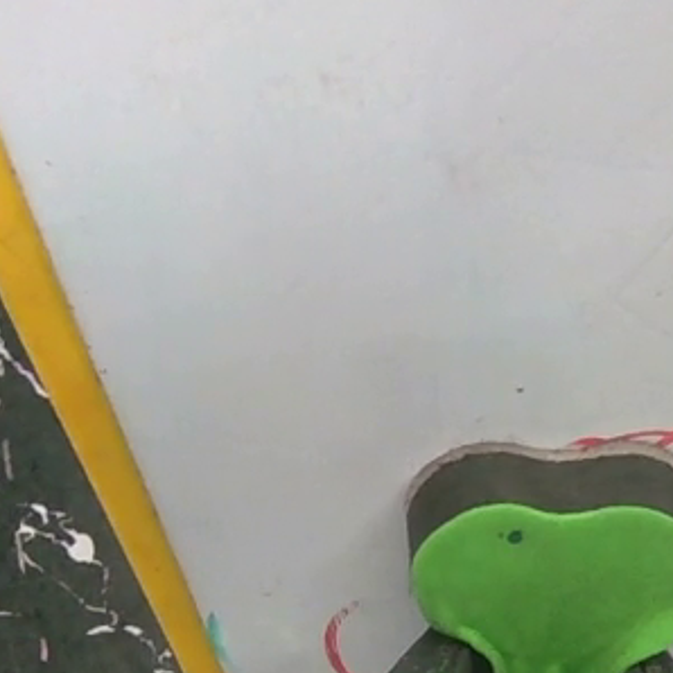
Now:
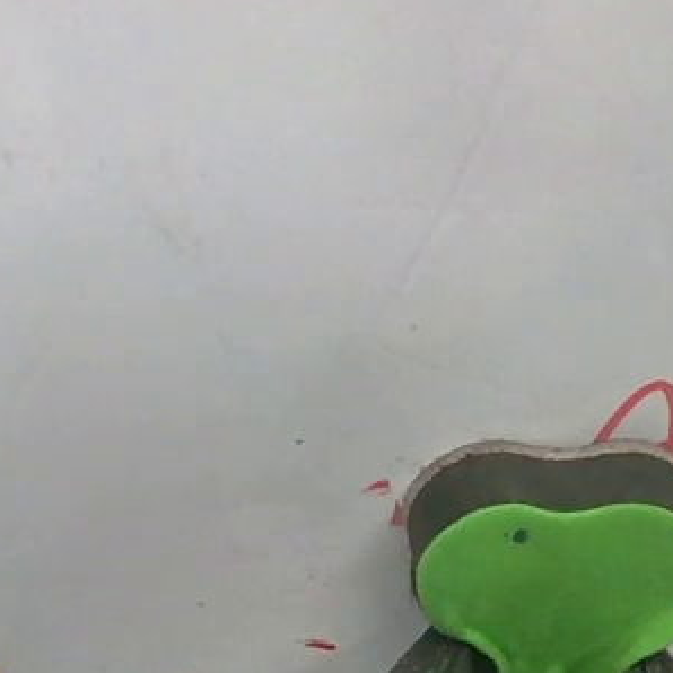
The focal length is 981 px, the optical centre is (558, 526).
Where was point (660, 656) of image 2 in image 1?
on the gripper
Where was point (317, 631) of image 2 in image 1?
out of view
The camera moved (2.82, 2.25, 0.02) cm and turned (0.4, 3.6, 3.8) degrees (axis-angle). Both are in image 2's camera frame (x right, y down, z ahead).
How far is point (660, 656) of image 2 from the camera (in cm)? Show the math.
Match in image 1: it moves with the camera, so can't triangulate
Depth ≈ 12.4 cm
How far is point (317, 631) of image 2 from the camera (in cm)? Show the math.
Match in image 1: out of view, so can't triangulate
Depth ≈ 13.8 cm
